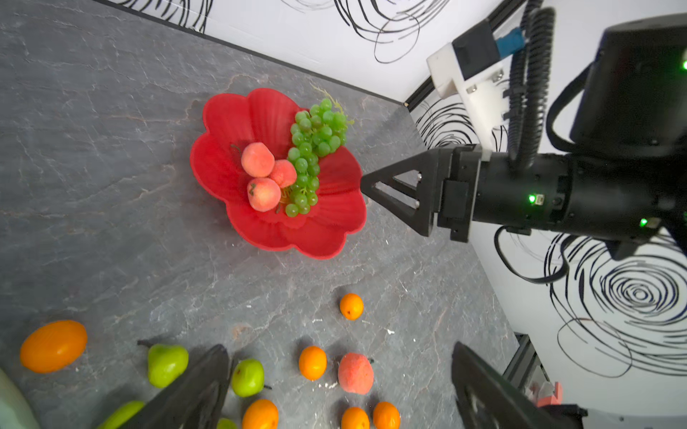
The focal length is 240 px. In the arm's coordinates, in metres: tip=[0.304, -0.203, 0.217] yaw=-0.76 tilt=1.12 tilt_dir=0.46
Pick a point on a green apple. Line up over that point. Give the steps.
Green apple: pixel (249, 373)
Where the gripper would land: (221, 364)
Error right in the image: about 0.020 m
Error up in the image: about -0.007 m
Image right, in the arm's axes = (cos(yaw), sin(yaw)) = (cos(-0.76), sin(-0.76)) = (0.725, -0.689)
Image up, in the arm's axes = (-sin(yaw), cos(yaw)) = (0.689, 0.725)
Move = error right * image right + error up * image up = 0.020 * (0.725, -0.689) + (-0.007) * (0.689, 0.725) = (0.010, -0.019) m
Target = tip + move = (0.304, -0.203) + (0.010, -0.019) = (0.314, -0.222) m
Length of the move = sqrt(0.010^2 + (-0.019)^2) = 0.021 m
Lined up already (within 0.02 m)? 0.021 >= 0.02, so no
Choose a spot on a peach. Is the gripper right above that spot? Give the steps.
Peach: pixel (256, 157)
Where the gripper would land: (221, 364)
Error right in the image: about -0.020 m, after correcting for the viewing angle (in raw pixels, the point is right of the landing spot)
Error up in the image: about 0.211 m
Image right, in the arm's axes = (cos(yaw), sin(yaw)) = (cos(-0.76), sin(-0.76)) = (0.725, -0.689)
Image up, in the arm's axes = (-sin(yaw), cos(yaw)) = (0.689, 0.725)
Move = error right * image right + error up * image up = -0.020 * (0.725, -0.689) + 0.211 * (0.689, 0.725) = (0.131, 0.167) m
Target = tip + move = (0.304, -0.203) + (0.131, 0.167) = (0.435, -0.036) m
Length of the move = sqrt(0.131^2 + 0.167^2) = 0.212 m
Lined up (within 0.02 m)? 0.212 >= 0.02, so no
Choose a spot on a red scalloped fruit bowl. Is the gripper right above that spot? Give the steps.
Red scalloped fruit bowl: pixel (242, 119)
Where the gripper would land: (221, 364)
Error right in the image: about -0.046 m, after correcting for the viewing angle (in raw pixels, the point is right of the landing spot)
Error up in the image: about 0.282 m
Image right, in the arm's axes = (cos(yaw), sin(yaw)) = (cos(-0.76), sin(-0.76)) = (0.725, -0.689)
Image up, in the arm's axes = (-sin(yaw), cos(yaw)) = (0.689, 0.725)
Move = error right * image right + error up * image up = -0.046 * (0.725, -0.689) + 0.282 * (0.689, 0.725) = (0.161, 0.236) m
Target = tip + move = (0.304, -0.203) + (0.161, 0.236) = (0.465, 0.033) m
Length of the move = sqrt(0.161^2 + 0.236^2) = 0.286 m
Lined up (within 0.02 m)? 0.286 >= 0.02, so no
